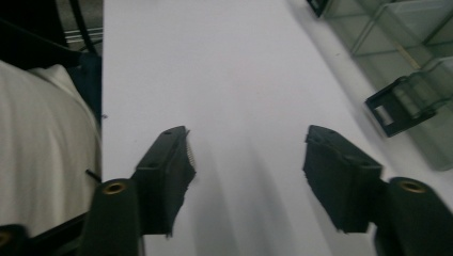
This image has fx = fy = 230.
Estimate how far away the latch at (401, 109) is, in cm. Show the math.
True size ≈ 2.6 cm
Opposite edges: (390, 85), (410, 126)
Size in the image = sqrt((410 - 390)^2 + (126 - 85)^2) = 46 px
Depth = focal length * true size / size in the image = 230 * 2.6 / 46 = 13.0 cm
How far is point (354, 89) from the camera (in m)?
0.16
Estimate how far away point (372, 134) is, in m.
0.14
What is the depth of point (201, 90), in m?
0.16
